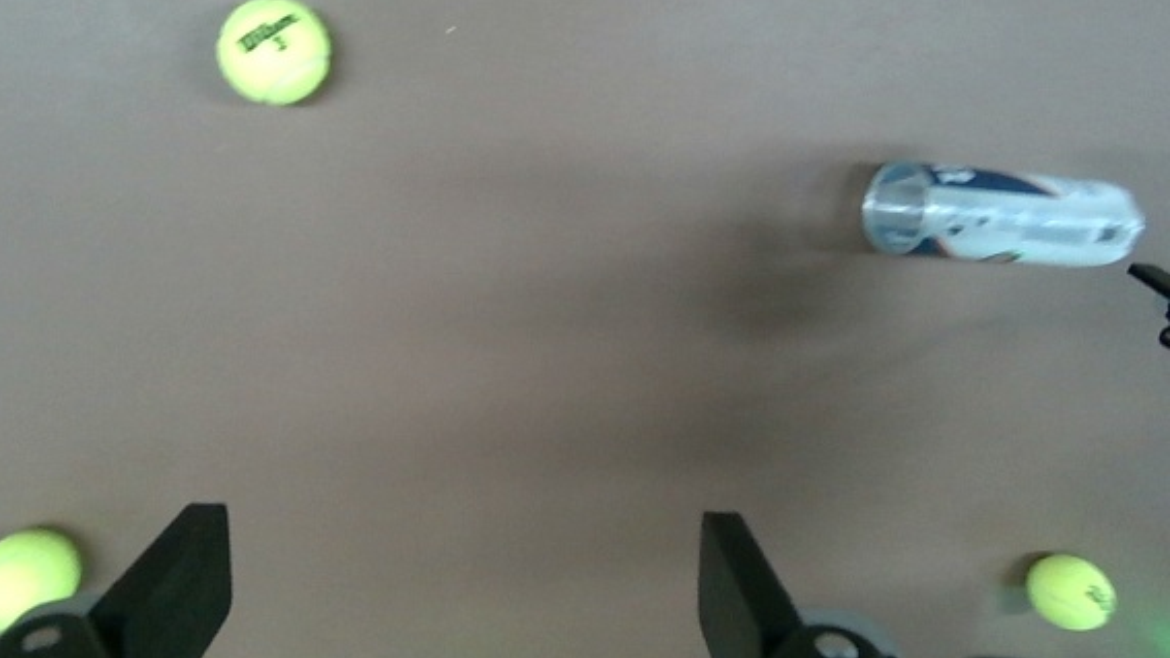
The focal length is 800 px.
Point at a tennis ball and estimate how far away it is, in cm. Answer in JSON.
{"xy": [273, 48], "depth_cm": 50.0}
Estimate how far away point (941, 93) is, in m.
0.664
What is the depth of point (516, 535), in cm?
67.4
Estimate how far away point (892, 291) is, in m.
0.696
